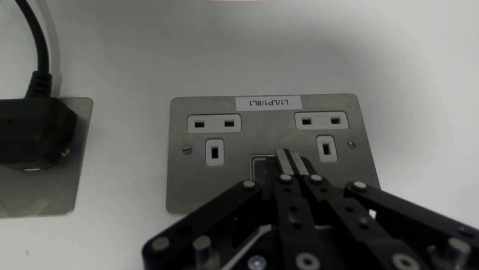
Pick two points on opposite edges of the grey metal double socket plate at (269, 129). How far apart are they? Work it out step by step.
True size ≈ 14.8 cm
Edge pixels: (167, 157), (365, 131)
Size in pixels = √((365 − 167)² + (157 − 131)²) = 200 px
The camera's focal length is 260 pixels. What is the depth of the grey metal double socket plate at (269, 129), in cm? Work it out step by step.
Distance = focal length × true size ÷ size in pixels = 260 × 14.8 ÷ 200 = 19.2 cm
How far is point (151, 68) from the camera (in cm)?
20.8
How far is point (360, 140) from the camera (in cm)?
19.0
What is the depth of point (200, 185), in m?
0.175
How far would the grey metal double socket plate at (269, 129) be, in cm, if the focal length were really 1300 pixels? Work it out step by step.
Distance = focal length × true size ÷ size in pixels = 1300 × 14.8 ÷ 200 = 96.2 cm
